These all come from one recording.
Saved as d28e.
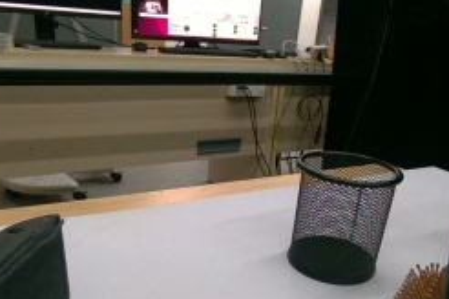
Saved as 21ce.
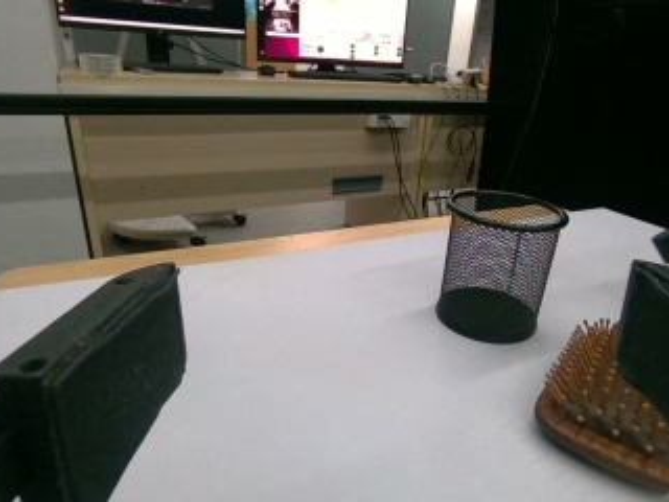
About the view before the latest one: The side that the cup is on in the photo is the right.
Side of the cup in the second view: right.
